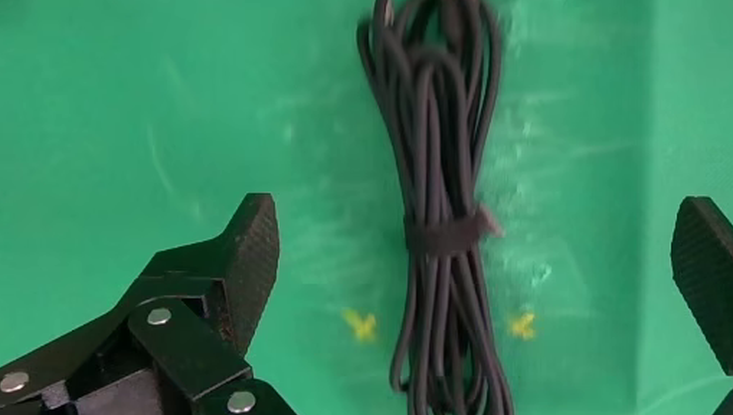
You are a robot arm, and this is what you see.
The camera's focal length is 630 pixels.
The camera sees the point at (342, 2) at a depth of 21.6cm.
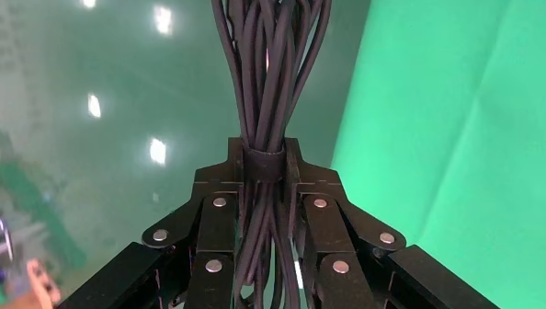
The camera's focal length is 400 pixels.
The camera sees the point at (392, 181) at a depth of 38.8cm.
